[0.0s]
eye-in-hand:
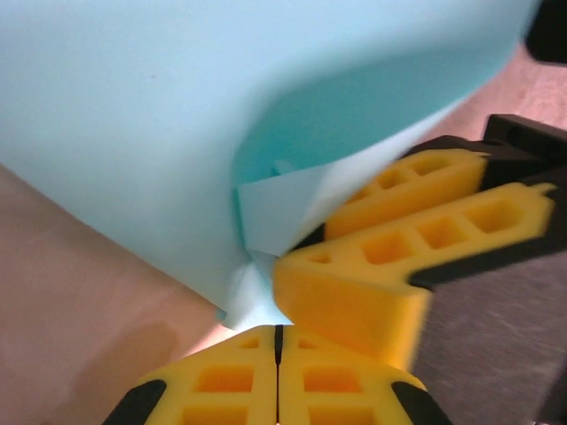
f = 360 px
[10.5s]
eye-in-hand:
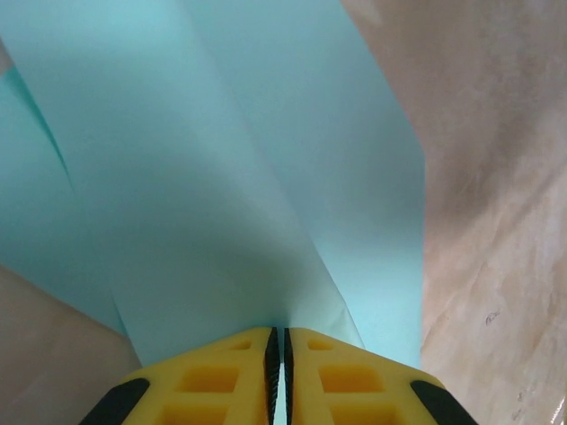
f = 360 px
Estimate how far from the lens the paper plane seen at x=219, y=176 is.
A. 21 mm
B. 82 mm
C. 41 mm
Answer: B.
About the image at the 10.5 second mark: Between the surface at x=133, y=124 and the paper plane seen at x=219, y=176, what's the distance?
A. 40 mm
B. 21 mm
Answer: B.
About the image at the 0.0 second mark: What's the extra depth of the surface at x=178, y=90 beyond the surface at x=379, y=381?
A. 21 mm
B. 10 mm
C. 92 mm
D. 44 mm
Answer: A.
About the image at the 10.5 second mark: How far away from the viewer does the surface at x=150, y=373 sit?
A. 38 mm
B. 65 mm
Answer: B.
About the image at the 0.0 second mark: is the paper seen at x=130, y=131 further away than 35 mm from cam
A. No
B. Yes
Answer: B.
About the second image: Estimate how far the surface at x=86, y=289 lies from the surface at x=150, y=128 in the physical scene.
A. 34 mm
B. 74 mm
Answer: A.
